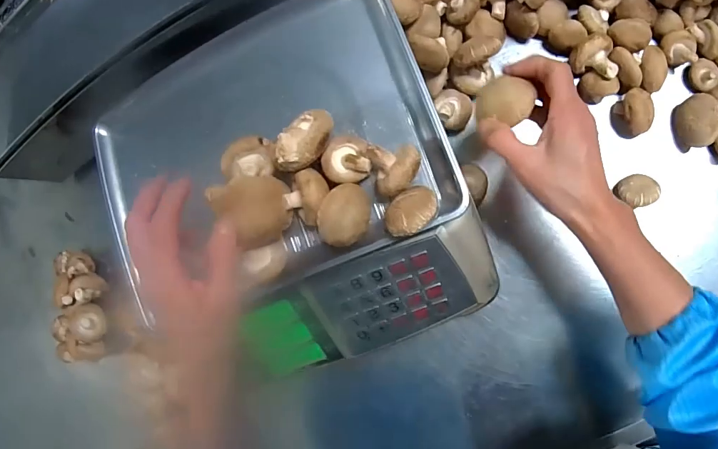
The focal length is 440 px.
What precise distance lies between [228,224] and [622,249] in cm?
28.1

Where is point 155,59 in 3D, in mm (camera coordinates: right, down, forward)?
(-218, -169, 400)

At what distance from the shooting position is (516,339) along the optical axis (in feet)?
1.42

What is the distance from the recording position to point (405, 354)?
1.498ft

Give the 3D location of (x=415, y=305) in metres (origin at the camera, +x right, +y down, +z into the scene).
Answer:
(0.054, 0.078, 0.415)

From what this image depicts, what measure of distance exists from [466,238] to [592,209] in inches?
5.15

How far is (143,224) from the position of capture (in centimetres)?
28.6

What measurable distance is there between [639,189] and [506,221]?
0.14m

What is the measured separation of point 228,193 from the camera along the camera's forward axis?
0.31m

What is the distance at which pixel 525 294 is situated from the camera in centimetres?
43.5

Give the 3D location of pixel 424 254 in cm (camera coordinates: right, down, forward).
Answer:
(5.8, 2.7, 38.8)

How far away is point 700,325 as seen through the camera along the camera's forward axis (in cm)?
22.8

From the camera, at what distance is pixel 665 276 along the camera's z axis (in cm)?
26.5

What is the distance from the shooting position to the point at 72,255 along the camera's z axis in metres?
0.53

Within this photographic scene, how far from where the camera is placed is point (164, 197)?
28.5 cm
